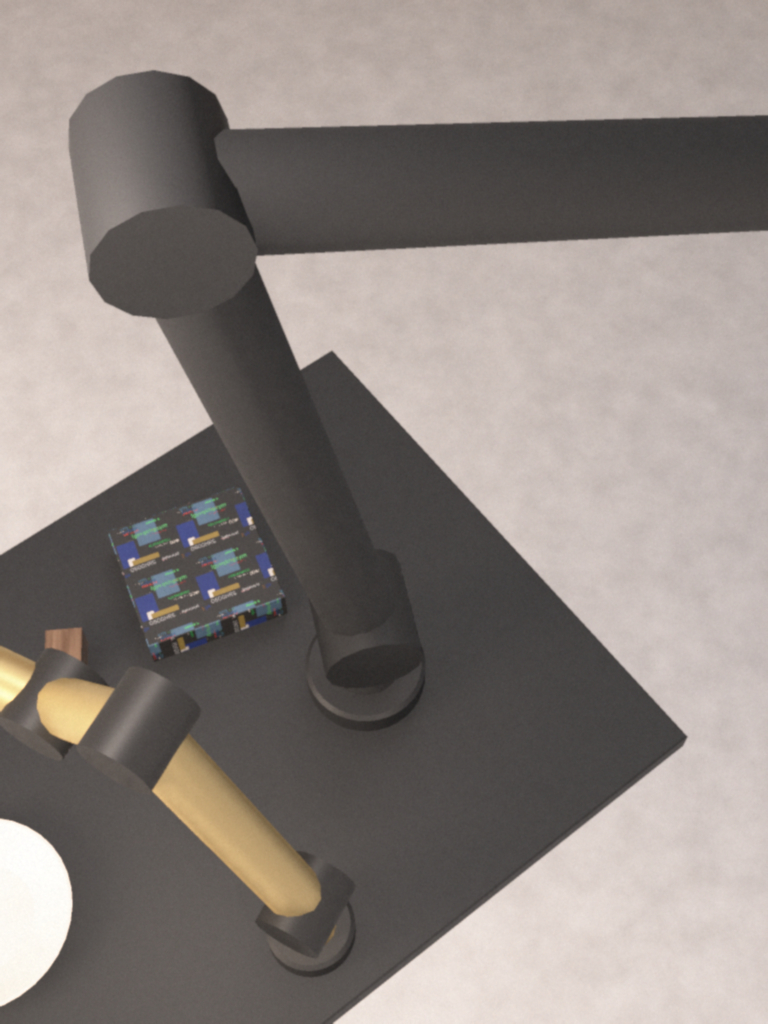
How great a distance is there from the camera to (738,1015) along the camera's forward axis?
2.016 meters

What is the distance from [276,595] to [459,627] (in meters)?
0.186

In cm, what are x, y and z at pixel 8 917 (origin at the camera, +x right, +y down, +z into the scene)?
(-33.7, 36.4, 126.6)

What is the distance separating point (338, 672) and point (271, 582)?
185 millimetres

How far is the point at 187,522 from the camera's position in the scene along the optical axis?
142.6 cm

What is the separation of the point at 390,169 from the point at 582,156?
0.111m

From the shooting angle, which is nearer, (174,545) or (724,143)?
(724,143)

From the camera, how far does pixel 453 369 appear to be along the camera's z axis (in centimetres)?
257.4

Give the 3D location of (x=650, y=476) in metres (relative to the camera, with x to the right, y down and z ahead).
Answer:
(0.465, -0.062, 2.460)

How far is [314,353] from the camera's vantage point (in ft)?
8.508

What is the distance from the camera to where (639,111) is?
289.0 centimetres

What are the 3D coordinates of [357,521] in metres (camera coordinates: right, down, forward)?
(-0.020, 0.007, 1.085)

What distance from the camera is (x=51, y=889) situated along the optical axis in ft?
4.160

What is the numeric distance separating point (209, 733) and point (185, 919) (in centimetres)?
17.7

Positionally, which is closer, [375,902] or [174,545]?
[375,902]

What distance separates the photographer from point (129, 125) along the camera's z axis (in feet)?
2.368

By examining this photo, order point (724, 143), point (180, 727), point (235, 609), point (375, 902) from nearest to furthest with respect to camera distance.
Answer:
point (724, 143) < point (180, 727) < point (375, 902) < point (235, 609)

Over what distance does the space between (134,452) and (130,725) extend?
5.210ft

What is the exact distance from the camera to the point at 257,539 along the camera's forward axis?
55.74 inches

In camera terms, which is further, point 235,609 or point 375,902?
point 235,609

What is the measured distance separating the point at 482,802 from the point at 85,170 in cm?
78.1

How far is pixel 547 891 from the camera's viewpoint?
2.105 m

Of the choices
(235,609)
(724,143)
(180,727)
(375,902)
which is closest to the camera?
(724,143)
